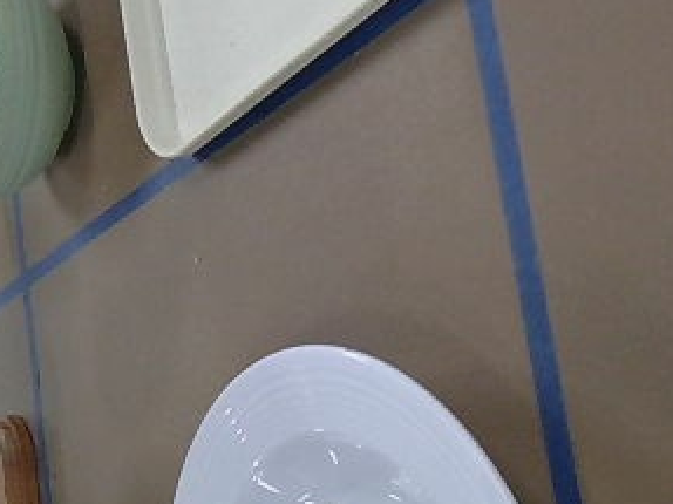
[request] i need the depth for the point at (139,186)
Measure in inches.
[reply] roughly 21.1 in
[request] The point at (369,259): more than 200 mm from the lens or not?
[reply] yes
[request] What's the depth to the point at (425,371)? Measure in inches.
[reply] roughly 14.4 in
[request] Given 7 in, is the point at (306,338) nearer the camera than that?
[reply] no
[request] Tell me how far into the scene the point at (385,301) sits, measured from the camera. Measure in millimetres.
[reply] roughly 383 mm
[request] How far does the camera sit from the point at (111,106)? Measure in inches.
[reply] roughly 22.2 in
